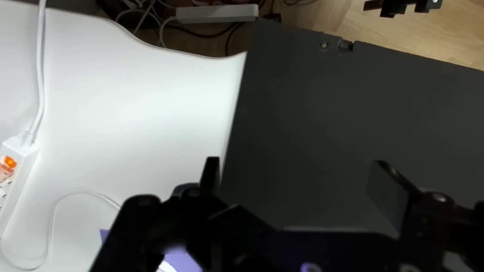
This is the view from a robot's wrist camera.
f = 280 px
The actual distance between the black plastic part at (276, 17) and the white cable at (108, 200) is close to 0.944 m.
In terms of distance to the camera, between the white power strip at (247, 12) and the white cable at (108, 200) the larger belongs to the white power strip.
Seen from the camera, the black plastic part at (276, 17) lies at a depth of 1.153 m.
